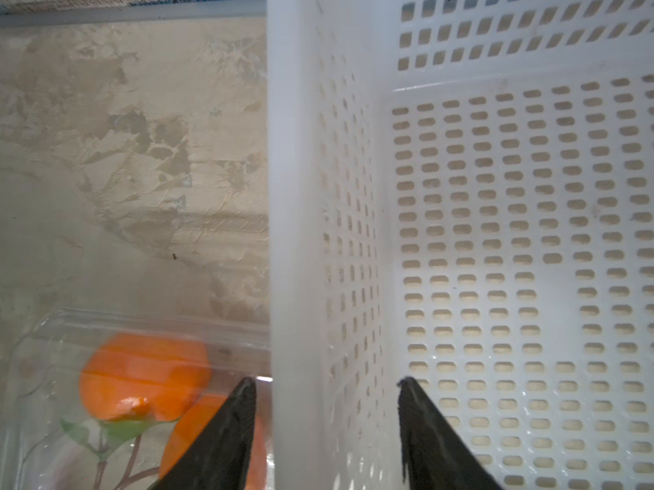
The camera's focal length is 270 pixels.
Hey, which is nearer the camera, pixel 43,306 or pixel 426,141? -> pixel 426,141
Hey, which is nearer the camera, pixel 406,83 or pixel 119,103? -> pixel 406,83
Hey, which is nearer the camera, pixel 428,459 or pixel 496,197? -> pixel 428,459
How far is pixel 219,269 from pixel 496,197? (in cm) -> approx. 19.1 centimeters
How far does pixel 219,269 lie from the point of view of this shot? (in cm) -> approx. 20.2 centimeters
